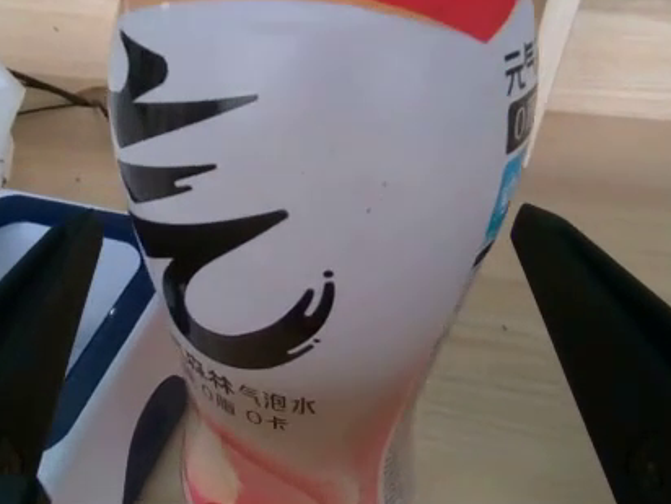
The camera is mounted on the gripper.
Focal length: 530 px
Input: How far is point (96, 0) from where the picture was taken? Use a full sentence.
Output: The z-distance from the camera to point (96, 0) is 44.3 centimeters.
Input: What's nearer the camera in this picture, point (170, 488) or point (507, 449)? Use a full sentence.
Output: Of the two, point (170, 488) and point (507, 449), the one nearest the camera is point (170, 488).
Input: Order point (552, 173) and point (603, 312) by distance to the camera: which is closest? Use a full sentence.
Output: In this photo, of point (552, 173) and point (603, 312), the one closer to the camera is point (603, 312).
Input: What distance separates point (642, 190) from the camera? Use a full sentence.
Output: The image puts point (642, 190) at a depth of 35.7 centimeters.
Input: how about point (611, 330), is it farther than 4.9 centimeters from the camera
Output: yep
